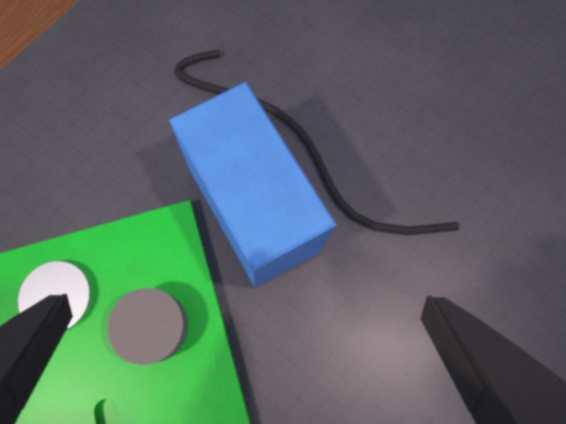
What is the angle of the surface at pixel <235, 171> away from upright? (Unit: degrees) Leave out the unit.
90
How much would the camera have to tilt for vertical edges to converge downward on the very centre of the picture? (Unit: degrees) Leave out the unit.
18
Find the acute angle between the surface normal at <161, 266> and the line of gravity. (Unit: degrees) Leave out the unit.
0
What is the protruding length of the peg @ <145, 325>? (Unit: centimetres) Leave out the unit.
2
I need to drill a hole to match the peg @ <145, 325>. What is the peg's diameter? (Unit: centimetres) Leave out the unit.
4
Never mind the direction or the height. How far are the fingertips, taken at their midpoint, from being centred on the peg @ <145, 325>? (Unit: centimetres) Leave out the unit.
6
